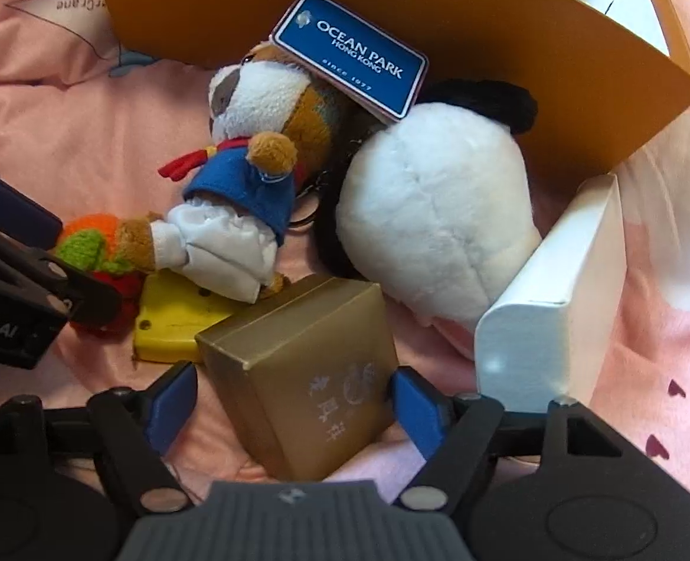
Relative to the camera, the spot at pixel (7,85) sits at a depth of 180 mm.
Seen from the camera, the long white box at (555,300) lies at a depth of 109 mm.
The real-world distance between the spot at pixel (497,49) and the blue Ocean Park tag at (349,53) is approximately 64 mm.
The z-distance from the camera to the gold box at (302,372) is 123 mm.
